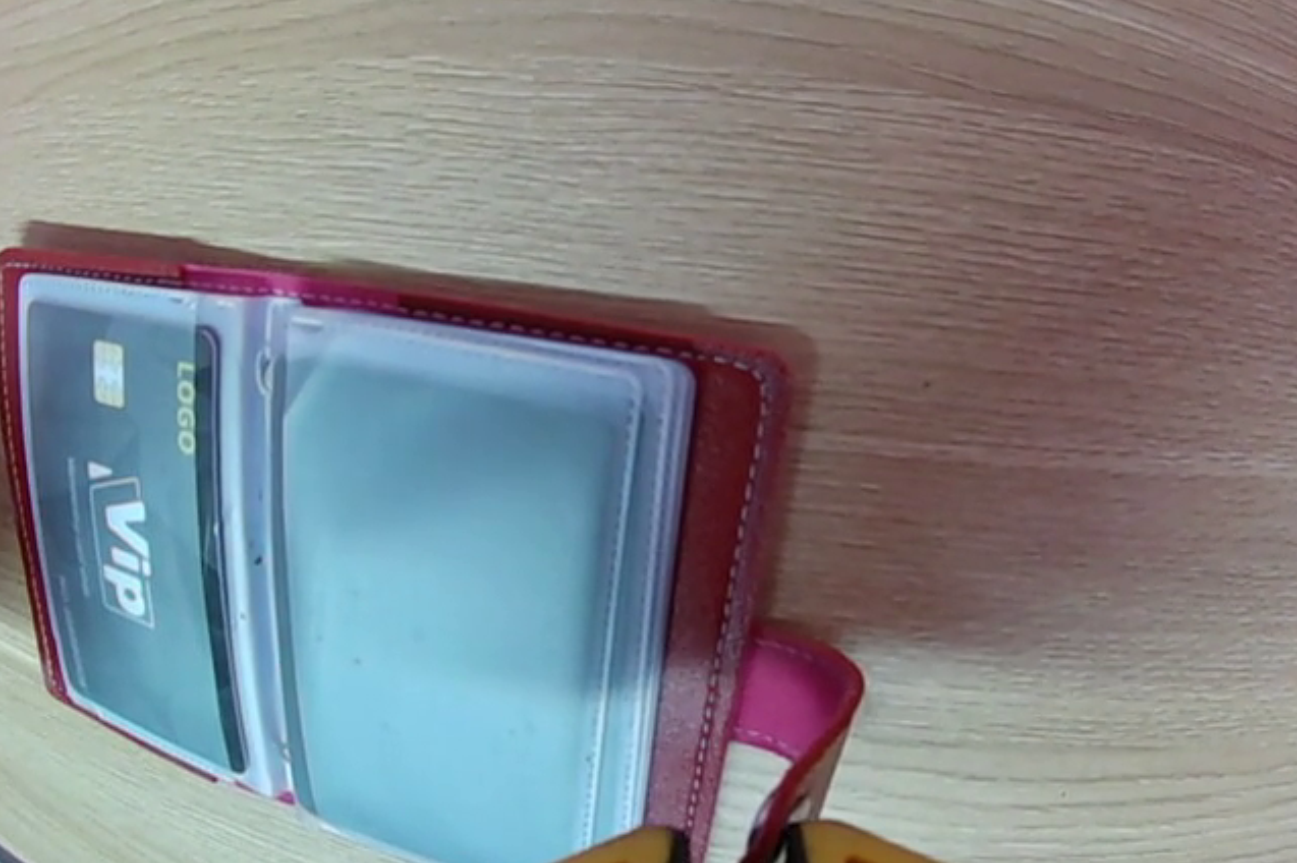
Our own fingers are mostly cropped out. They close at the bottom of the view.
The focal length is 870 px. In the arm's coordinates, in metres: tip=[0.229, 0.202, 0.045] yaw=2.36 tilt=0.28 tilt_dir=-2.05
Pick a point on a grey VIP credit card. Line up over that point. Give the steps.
Grey VIP credit card: at (119, 383)
Where the gripper would land: (766, 702)
Error right in the picture ≈ -0.110 m
Error up in the picture ≈ 0.051 m
Picture right, in the arm's axes = (cos(yaw), sin(yaw)) = (cos(2.36), sin(2.36)) = (-0.710, 0.704)
Picture up, in the arm's axes = (-sin(yaw), cos(yaw)) = (-0.704, -0.710)
Move = error right × picture right + error up × picture up = -0.110 × (-0.710, 0.704) + 0.051 × (-0.704, -0.710) = (0.042, -0.114) m
New position = tip + move = (0.229, 0.202) + (0.042, -0.114) = (0.271, 0.088) m
Distance to move = √(0.042² + (-0.114)²) = 0.121 m
Lined up before the move (within 0.02 m)? 0.121 ≥ 0.02, so no
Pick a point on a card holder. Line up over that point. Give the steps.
Card holder: at (396, 558)
Where the gripper would land: (766, 702)
Error right in the picture ≈ -0.054 m
Error up in the picture ≈ 0.024 m
Picture right, in the arm's axes = (cos(yaw), sin(yaw)) = (cos(2.36), sin(2.36)) = (-0.710, 0.704)
Picture up, in the arm's axes = (-sin(yaw), cos(yaw)) = (-0.704, -0.710)
Move = error right × picture right + error up × picture up = -0.054 × (-0.710, 0.704) + 0.024 × (-0.704, -0.710) = (0.021, -0.055) m
New position = tip + move = (0.229, 0.202) + (0.021, -0.055) = (0.250, 0.147) m
Distance to move = √(0.021² + (-0.055)²) = 0.059 m
Lined up before the move (within 0.02 m)? 0.059 ≥ 0.02, so no
